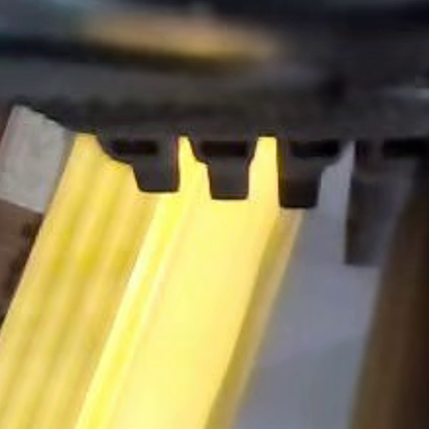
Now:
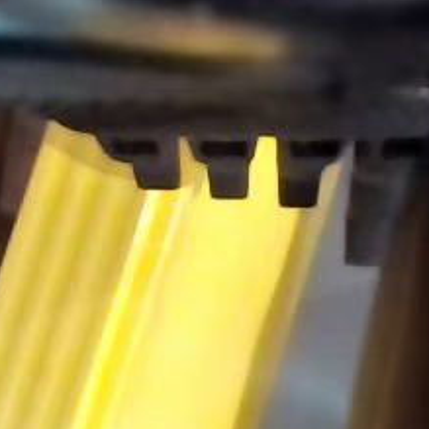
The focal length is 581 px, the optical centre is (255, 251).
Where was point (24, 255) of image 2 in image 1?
[5, 388]
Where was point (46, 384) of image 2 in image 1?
out of view
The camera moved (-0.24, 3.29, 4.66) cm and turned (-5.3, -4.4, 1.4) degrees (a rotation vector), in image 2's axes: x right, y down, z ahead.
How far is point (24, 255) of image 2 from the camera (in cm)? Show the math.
Same point in image 1: (5, 388)
Lens distortion: small
Without the rotation = (5, 388) rotated by (5.3, 4.4, -1.4) degrees = (63, 334)
Parallax in y = 334 − 255 = 79 px
Pixels from centre = 334 − 251 = 83 px
Depth = (focal length × move down − pixels from centre × move ahead) ÷ parallax = (581 × 3.29 − 83 × 4.66) ÷ 79 = (1911.49 − 386.78) ÷ 79 = 1524.71 ÷ 79 = 19.3 cm
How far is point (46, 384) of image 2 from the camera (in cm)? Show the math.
Same point in image 1: out of view, so can't triangulate
Depth ≈ 19.6 cm
